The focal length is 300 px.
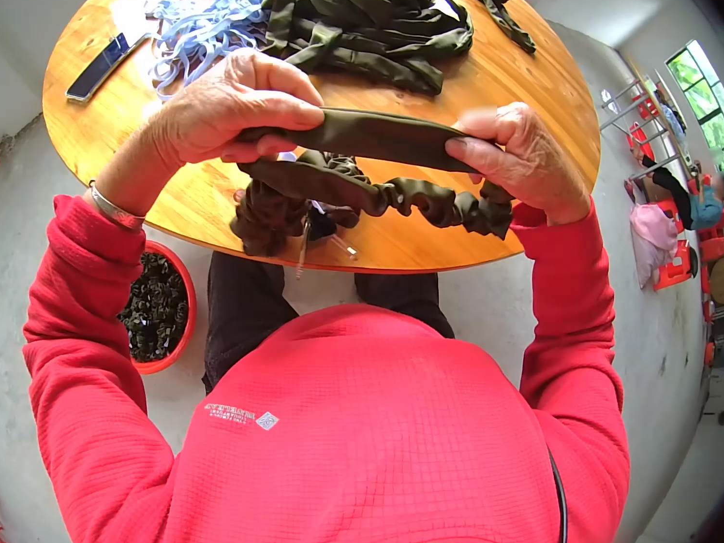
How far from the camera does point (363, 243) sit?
12.20 inches

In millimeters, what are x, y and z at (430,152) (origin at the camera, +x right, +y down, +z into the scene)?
(48, -80, 186)

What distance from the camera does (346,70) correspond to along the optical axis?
337 millimetres

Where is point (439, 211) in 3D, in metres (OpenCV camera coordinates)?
(0.061, -0.047, 0.227)

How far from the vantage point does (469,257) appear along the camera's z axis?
0.338 metres

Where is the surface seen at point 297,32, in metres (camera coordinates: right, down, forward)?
(-0.082, -0.349, 0.324)

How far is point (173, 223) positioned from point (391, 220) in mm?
235

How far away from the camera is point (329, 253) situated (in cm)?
30.4

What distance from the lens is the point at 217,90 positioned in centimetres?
12.9

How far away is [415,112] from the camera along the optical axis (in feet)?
1.188

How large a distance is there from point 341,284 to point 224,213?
0.738 metres

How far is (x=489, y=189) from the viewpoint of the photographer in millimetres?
236

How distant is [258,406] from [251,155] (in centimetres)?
17.2

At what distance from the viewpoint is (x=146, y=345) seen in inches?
27.91

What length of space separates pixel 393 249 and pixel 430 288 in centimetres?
33.0

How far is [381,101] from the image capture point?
34.8cm

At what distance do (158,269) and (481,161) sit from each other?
925 mm
